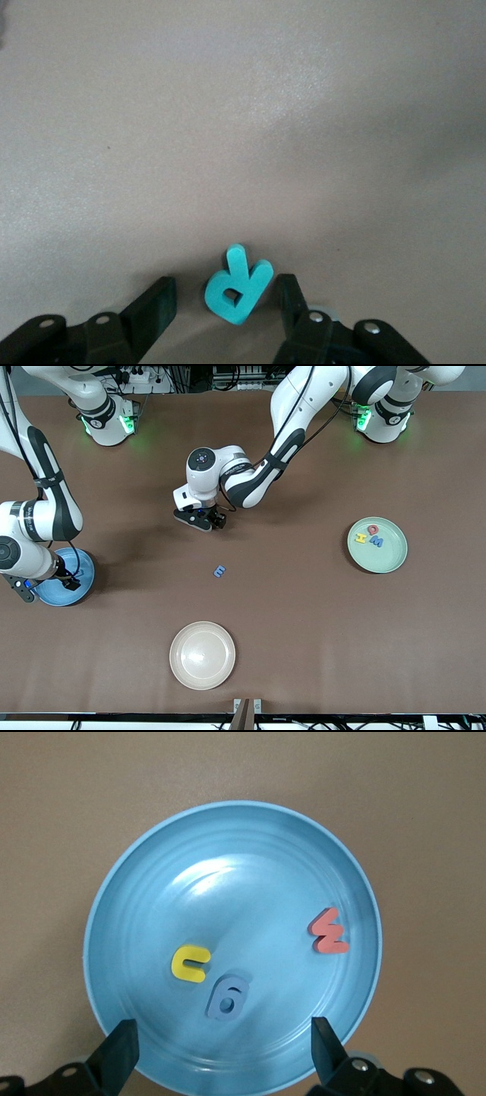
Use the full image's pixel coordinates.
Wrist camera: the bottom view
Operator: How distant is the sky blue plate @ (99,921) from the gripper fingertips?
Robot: About 9 centimeters.
